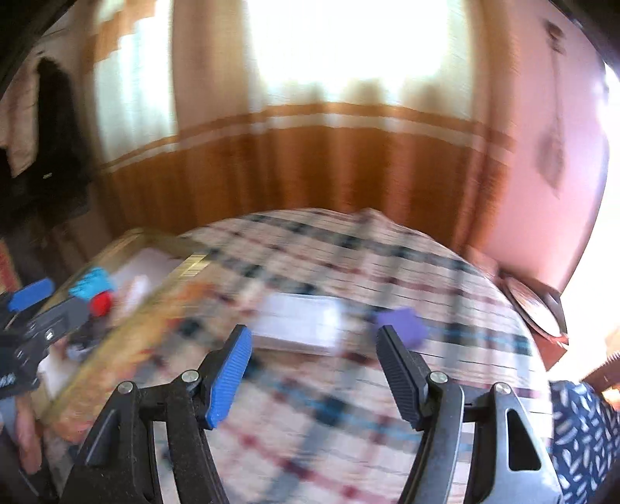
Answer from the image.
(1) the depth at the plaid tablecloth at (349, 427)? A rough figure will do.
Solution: 0.14 m.
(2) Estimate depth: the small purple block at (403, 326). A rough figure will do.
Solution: 0.19 m.
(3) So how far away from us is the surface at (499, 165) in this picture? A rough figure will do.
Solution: 0.36 m.
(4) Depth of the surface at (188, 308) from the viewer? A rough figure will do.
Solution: 0.24 m.
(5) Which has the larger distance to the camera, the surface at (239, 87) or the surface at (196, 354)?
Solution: The surface at (239, 87).
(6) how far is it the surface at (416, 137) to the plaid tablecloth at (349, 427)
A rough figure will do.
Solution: 0.60 m.
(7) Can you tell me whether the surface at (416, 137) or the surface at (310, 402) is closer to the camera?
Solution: The surface at (310, 402).
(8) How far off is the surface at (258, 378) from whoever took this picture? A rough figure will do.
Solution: 0.18 m.
